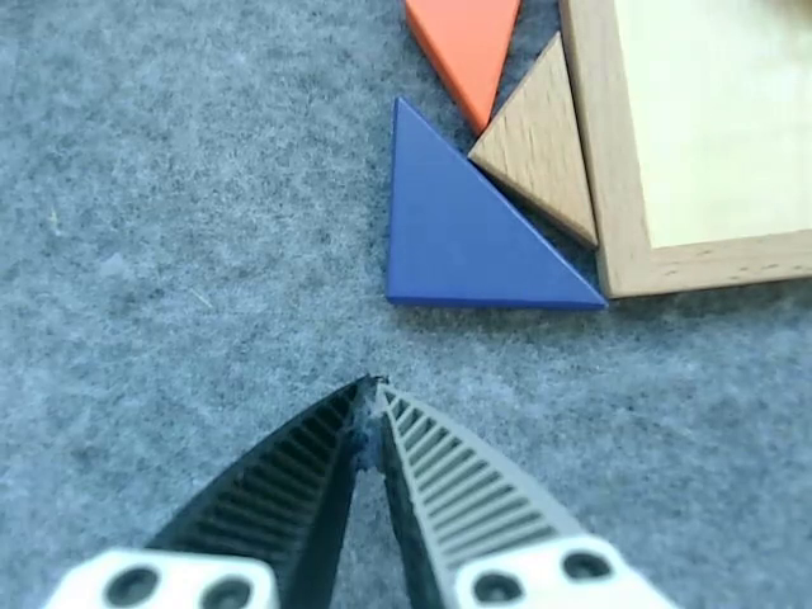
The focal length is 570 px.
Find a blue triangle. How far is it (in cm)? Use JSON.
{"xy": [462, 241], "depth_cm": 12.0}
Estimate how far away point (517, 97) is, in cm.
12.1
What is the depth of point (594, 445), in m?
0.126
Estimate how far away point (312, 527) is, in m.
0.087
